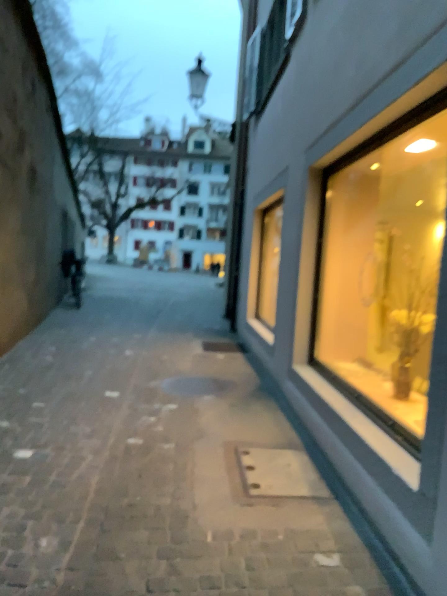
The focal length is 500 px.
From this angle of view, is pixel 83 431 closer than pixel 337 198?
Yes

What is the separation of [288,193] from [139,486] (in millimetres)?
2938

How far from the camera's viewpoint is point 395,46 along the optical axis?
2.37 metres

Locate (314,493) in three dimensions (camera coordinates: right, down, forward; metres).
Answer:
(0.51, 1.12, 2.76)

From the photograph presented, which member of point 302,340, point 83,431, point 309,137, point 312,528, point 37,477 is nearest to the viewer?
point 312,528

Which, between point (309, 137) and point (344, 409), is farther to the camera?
point (309, 137)

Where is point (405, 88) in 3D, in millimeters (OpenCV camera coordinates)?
(830, -923, 2270)

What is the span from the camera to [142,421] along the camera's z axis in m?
3.77

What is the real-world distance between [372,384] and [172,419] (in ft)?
5.14

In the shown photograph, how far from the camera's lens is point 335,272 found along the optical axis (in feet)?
14.1

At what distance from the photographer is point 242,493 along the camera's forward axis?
2699 mm

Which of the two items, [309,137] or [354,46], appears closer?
[354,46]

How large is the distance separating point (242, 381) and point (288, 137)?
240 cm

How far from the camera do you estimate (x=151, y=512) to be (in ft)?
8.13

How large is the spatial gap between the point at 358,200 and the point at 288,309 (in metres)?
1.11

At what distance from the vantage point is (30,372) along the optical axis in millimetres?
4359

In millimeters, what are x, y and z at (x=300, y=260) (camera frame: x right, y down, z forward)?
(671, -265, 4305)

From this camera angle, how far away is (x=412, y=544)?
6.22 feet

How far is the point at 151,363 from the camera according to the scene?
4.98m

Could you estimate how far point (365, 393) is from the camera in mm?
3053

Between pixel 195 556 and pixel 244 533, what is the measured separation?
256 millimetres

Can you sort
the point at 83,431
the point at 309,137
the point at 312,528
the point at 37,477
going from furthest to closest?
the point at 309,137, the point at 83,431, the point at 37,477, the point at 312,528

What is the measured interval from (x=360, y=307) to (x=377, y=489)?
7.01 feet
